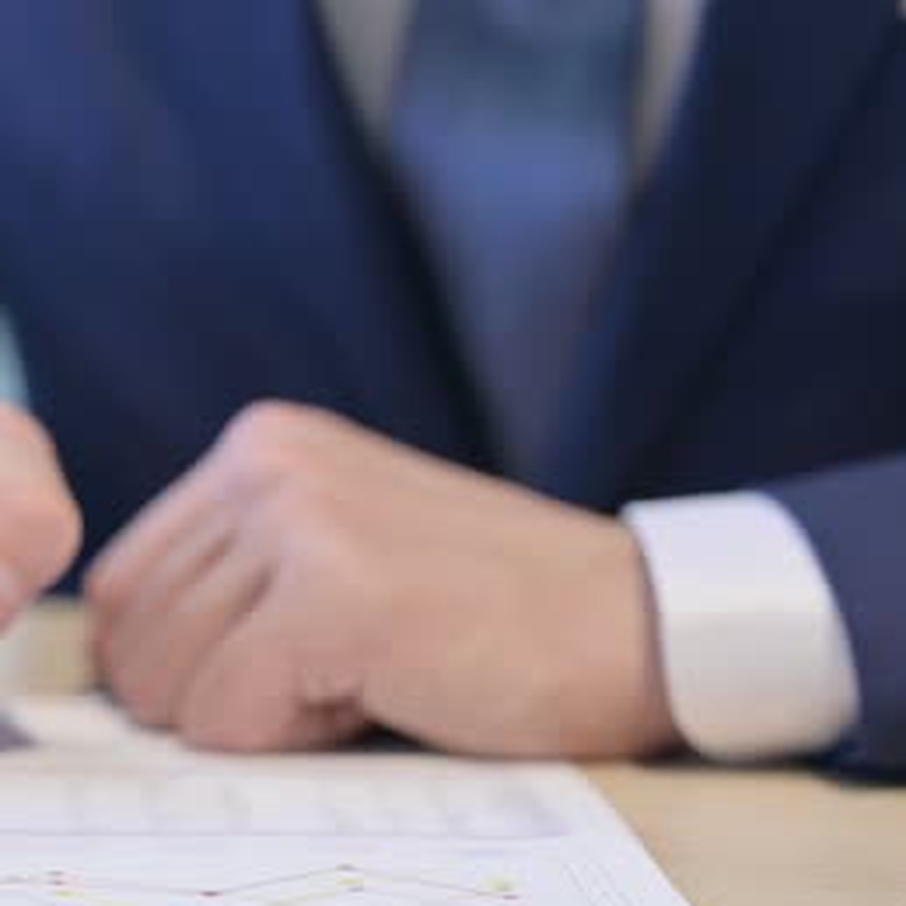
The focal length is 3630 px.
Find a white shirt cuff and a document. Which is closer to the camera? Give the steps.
White shirt cuff: at (746, 627), depth ~ 72.6 cm
Document: at (85, 862), depth ~ 64.8 cm
Comparison: 64.8 < 72.6
Closer: document
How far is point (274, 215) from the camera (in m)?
0.912
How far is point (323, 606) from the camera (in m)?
0.729
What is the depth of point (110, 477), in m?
0.980
